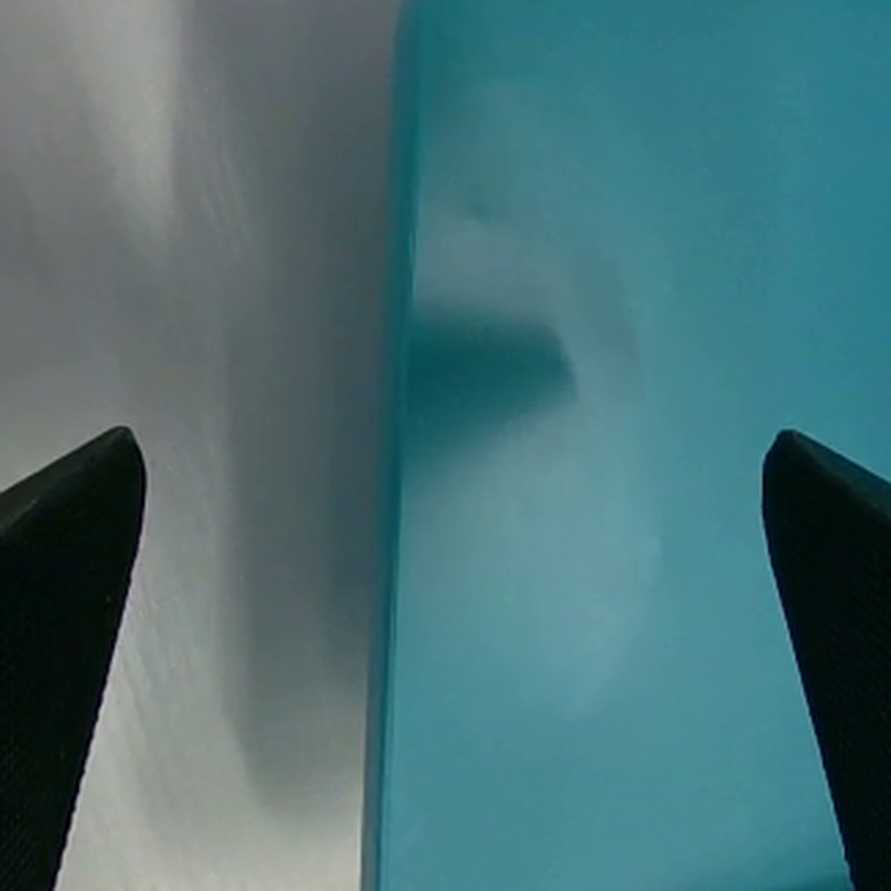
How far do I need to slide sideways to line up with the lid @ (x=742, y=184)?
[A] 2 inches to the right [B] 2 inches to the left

[A]

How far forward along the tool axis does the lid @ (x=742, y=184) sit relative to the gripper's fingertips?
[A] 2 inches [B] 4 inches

[A]

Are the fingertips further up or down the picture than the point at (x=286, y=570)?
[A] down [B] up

[B]

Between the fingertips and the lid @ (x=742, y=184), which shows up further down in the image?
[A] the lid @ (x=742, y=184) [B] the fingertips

[B]

